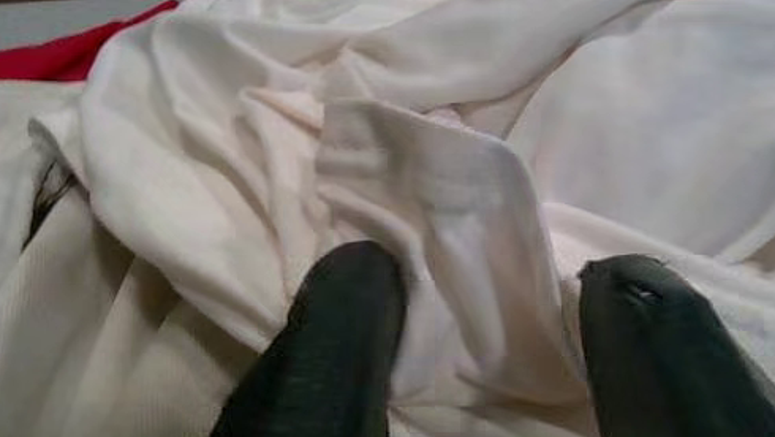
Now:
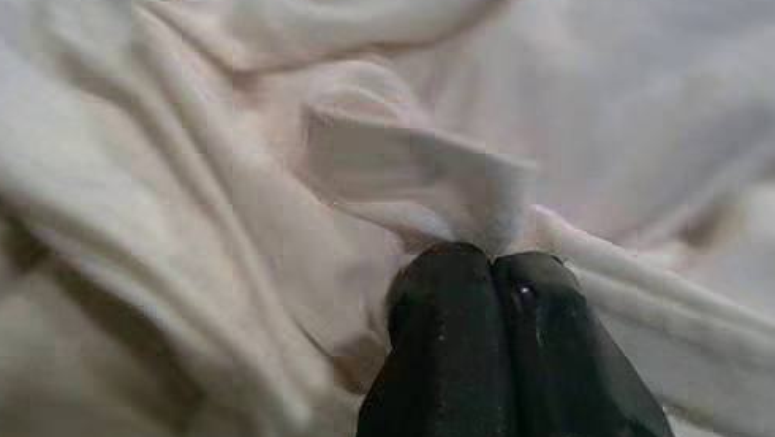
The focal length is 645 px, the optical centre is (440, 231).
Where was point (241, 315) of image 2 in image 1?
hidden
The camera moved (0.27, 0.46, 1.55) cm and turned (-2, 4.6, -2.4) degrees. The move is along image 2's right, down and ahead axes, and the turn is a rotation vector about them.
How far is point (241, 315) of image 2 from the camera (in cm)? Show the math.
Same point in image 1: hidden, so can't triangulate
Depth ≈ 9.6 cm
